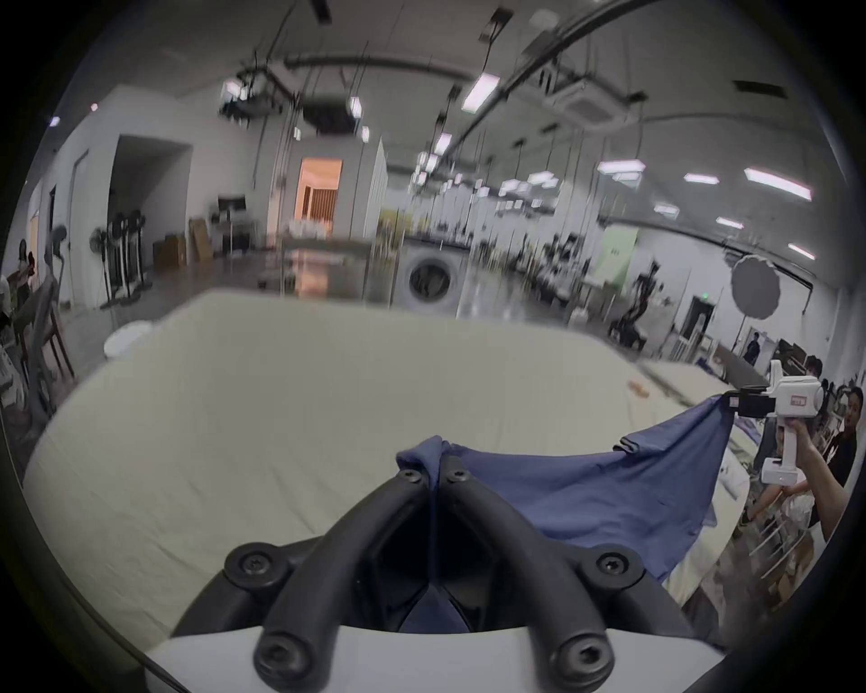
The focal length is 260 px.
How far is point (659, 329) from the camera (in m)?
3.672
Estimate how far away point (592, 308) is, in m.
5.589
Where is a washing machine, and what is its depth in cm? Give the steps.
Position in the image: (431, 268)
Edge pixels: (396, 269), (464, 283)
Apparent size = √((464 - 396)² + (283 - 269)²) = 69 px
Actual size ≈ 60.2 cm
Depth = focal length × actual size / apparent size = 260 × 60.2 / 69 = 226.8 cm
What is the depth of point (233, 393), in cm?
42.2
